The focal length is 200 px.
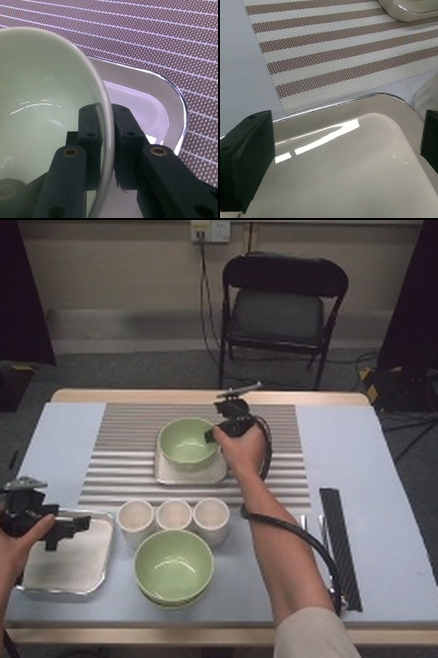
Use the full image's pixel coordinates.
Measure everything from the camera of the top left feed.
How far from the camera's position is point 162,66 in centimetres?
14.8

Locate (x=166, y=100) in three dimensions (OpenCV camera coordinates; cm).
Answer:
(3.6, -0.5, 12.9)

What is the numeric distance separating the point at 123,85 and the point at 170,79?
3.3 centimetres

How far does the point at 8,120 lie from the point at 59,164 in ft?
0.365

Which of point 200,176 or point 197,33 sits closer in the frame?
point 200,176

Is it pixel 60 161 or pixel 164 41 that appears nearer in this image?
pixel 60 161

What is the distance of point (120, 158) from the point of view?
3.09 inches

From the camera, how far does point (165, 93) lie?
0.127 metres

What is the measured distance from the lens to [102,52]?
163 millimetres

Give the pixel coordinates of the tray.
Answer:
(160, 104)

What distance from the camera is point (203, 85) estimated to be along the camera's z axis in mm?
137

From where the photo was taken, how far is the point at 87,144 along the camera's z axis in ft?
0.245

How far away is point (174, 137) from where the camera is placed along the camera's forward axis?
11.6cm

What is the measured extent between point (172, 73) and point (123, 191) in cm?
8.6

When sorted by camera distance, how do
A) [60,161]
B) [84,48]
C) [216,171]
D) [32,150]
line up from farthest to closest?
1. [84,48]
2. [32,150]
3. [216,171]
4. [60,161]

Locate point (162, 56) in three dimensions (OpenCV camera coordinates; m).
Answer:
(0.038, -0.039, 0.151)

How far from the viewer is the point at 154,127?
0.131m

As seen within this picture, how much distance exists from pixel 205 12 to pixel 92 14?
9.2 cm
